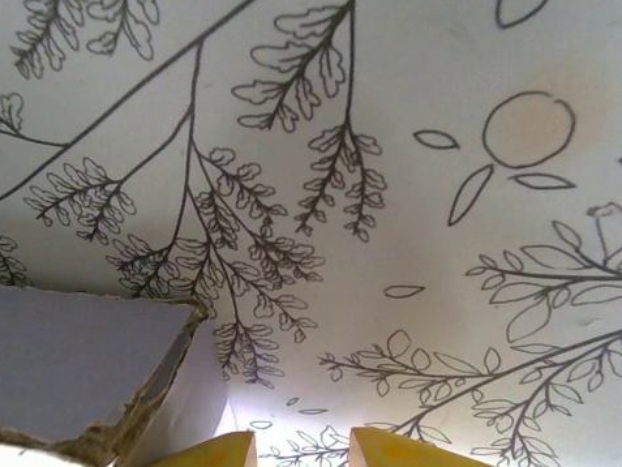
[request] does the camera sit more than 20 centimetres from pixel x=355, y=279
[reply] No.
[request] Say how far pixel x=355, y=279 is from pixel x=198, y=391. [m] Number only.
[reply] 0.034
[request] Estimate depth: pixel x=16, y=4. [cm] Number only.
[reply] 5.9
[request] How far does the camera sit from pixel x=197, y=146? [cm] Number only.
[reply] 6.6
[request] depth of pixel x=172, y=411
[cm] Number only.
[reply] 7.5
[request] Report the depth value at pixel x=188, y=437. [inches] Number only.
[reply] 3.3
